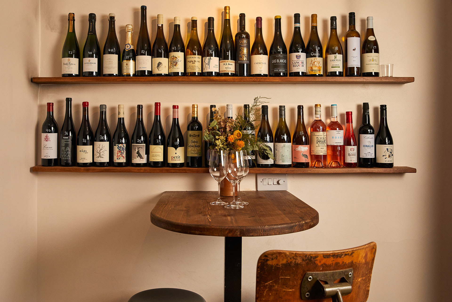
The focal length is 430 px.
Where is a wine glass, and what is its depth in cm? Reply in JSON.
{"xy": [234, 172], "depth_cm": 169.6}
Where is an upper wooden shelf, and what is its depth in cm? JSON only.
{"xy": [215, 79], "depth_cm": 200.7}
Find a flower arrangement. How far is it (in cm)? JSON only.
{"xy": [234, 132], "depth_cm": 178.6}
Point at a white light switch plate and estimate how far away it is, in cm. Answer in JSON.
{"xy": [271, 182], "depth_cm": 212.4}
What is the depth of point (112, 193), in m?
2.145
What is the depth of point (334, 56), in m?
2.045
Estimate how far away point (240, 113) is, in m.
2.129
